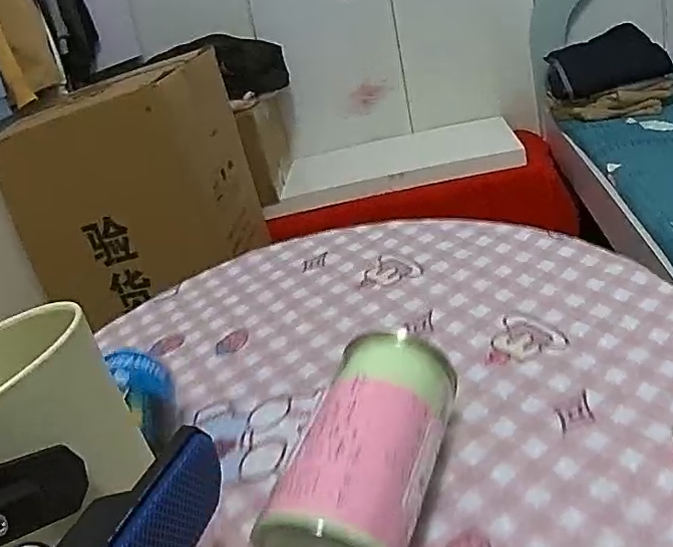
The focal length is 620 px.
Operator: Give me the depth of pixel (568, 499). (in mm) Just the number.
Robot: 278
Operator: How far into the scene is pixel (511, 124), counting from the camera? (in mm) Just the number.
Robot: 1724
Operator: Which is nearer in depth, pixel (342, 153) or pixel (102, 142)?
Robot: pixel (102, 142)
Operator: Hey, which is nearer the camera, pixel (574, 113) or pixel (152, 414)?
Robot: pixel (152, 414)
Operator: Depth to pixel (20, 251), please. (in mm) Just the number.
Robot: 1198
